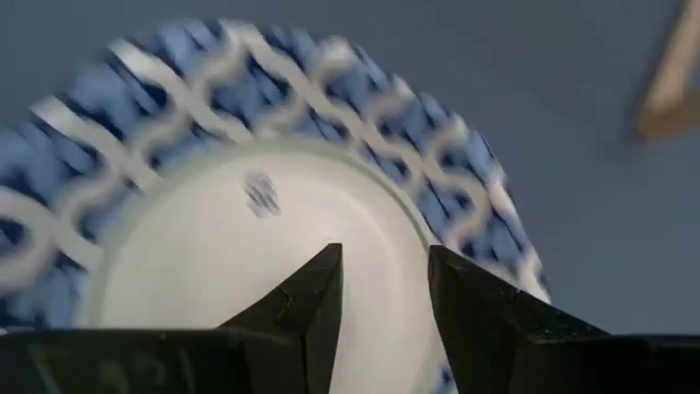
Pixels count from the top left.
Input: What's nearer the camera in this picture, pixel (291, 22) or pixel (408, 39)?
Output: pixel (291, 22)
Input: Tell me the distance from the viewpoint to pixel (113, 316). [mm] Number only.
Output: 110
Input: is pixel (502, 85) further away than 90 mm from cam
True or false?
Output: True.
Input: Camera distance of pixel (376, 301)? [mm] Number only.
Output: 138
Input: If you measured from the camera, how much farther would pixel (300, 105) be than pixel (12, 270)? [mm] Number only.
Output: 45
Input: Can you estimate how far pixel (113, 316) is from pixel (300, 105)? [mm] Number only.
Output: 99
